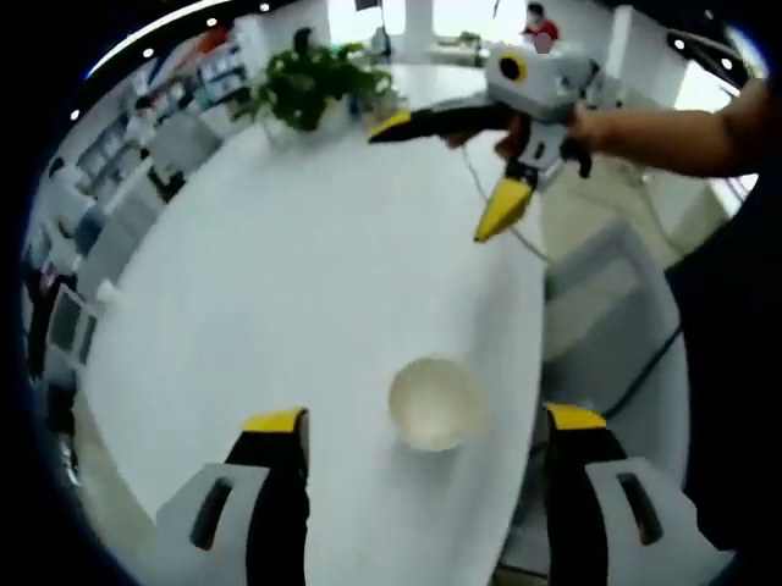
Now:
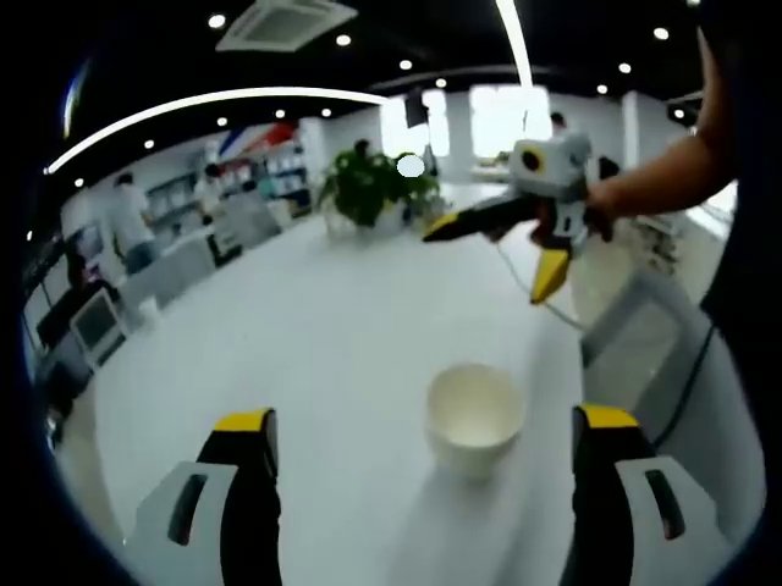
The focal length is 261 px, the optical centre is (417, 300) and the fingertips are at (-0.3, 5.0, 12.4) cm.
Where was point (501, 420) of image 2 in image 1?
[459, 414]
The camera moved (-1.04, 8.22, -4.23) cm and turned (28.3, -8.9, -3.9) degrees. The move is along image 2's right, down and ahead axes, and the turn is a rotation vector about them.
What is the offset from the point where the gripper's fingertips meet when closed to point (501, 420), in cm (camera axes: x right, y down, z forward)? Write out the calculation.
In image 1: (459, 414)
Lens distortion: noticeable, but triangulation still works here
Corrected for the turn = (459, 414) rotated by (-28.3, 8.9, 3.9) degrees = (517, 654)
Parallax in y = 654 - 420 = 234 px
Pixels from centre = 654 - 300 = 354 px
Depth = (focal length * move down - pixels from centre * move ahead) / parallax = (261 * 8.22 - 354 * (-4.23)) / 234 = (2145.42 - (-1497.42)) / 234 = 3642.84 / 234 = 15.6 cm
Right of the camera ≈ 5.7 cm
Down from the camera ≈ 8.1 cm
From the fingertips = (right, down, depth) - fingertips = (5.7, 8.1, 15.6) - (-0.3, 5.0, 12.4) = (6.0, 3.1, 3.2) cm
Between the fingers? no
